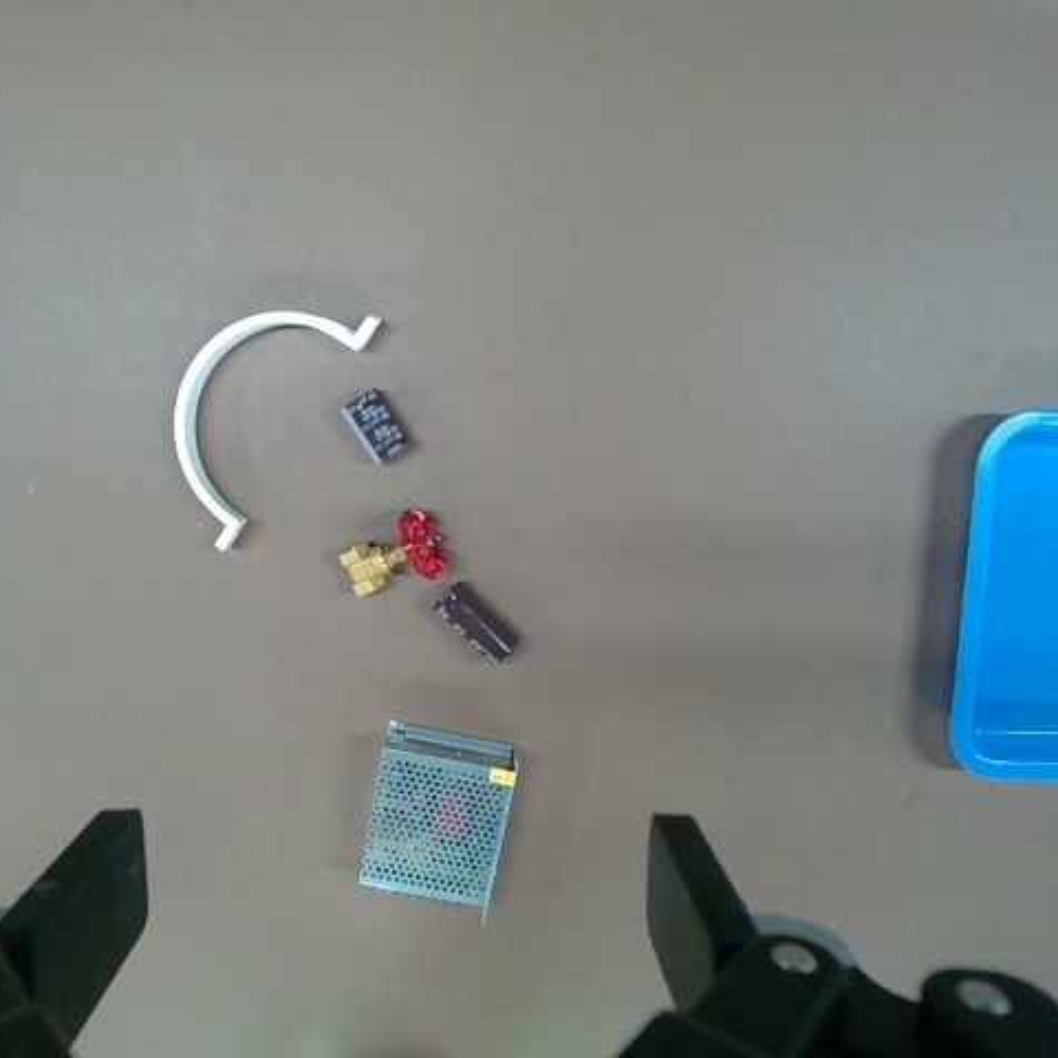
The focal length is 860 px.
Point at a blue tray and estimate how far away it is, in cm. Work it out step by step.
Location: (1052, 640)
Edges: (1049, 413), (1049, 779)
Span in the image = 779 − 413 = 366 px
True span ≈ 26.1 cm
Depth = focal length × true span / span in the image = 860 × 26.1 / 366 = 61.3 cm
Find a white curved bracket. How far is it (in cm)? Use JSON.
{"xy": [190, 391], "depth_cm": 60.2}
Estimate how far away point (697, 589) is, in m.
0.63
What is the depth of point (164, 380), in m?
0.62
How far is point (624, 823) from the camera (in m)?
0.66
